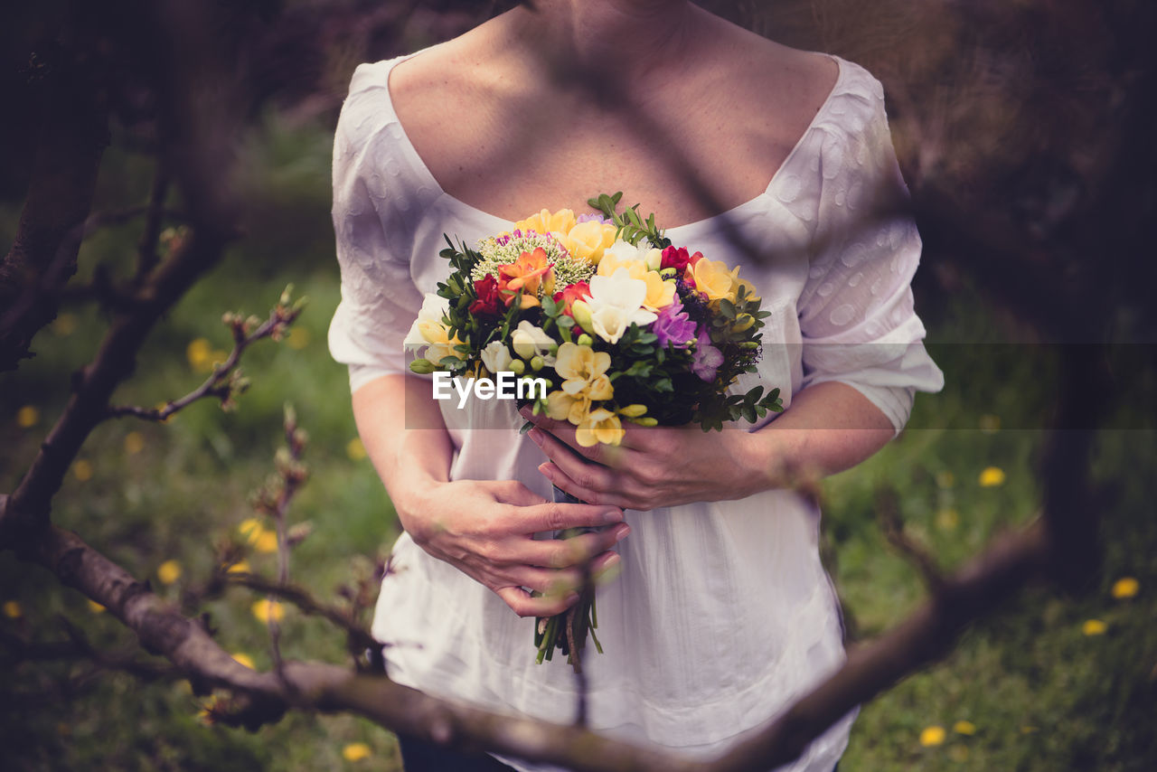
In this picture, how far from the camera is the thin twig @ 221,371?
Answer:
Roughly 24.2 inches.
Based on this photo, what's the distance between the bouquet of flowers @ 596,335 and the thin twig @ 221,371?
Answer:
It comes to 8.4 inches.
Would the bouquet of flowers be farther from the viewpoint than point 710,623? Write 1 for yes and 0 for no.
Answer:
0
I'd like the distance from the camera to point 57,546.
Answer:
That's 23.8 inches.
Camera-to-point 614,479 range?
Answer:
Its depth is about 27.0 inches.
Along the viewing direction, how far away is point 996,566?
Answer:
That's 12.8 inches.
